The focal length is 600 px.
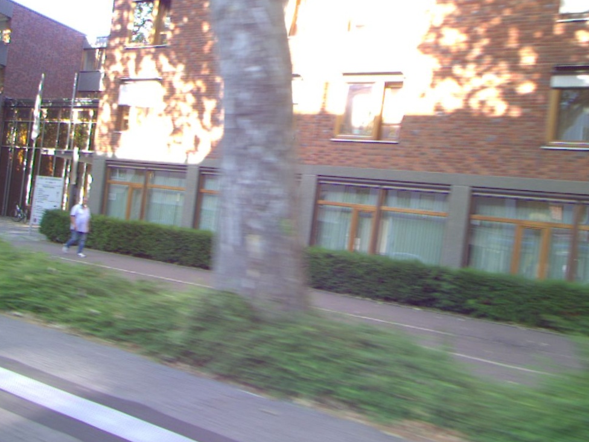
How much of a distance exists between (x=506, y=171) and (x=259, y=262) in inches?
457

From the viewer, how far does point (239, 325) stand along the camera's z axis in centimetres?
482

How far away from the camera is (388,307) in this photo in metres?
13.9

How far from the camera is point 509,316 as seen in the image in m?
13.2

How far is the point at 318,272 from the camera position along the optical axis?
606 inches

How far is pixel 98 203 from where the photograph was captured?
2220 centimetres

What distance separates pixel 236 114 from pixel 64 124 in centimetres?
3310

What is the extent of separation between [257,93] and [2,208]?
36.5 m

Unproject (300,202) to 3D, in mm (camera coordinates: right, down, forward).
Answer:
(54, -167, 5623)

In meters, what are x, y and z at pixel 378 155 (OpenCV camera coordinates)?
(2.35, -1.76, 16.89)

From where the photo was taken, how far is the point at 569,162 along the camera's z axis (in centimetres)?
1458

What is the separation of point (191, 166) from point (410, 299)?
30.6 ft

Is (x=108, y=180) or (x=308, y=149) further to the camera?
(x=108, y=180)

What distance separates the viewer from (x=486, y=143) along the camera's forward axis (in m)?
15.5

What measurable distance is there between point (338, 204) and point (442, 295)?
4698 mm

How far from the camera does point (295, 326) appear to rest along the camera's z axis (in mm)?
5039

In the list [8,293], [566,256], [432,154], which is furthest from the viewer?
[432,154]

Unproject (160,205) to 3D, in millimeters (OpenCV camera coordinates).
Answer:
(-4836, -529, 21381)

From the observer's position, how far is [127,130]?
885 inches

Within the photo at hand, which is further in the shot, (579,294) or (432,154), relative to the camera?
(432,154)

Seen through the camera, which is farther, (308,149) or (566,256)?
(308,149)

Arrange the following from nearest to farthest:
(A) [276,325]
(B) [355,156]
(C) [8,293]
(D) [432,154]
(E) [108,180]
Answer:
(A) [276,325] → (C) [8,293] → (D) [432,154] → (B) [355,156] → (E) [108,180]

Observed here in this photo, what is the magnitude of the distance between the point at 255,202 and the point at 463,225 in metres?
11.4
